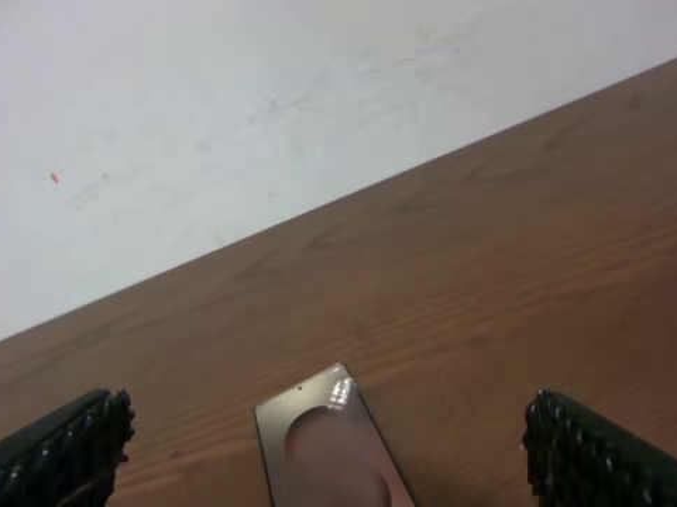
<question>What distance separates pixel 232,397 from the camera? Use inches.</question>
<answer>14.4 inches</answer>
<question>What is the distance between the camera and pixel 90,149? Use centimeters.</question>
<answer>53.8 centimeters</answer>
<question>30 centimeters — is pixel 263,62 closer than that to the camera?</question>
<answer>No</answer>
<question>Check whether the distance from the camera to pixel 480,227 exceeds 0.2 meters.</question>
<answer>Yes</answer>
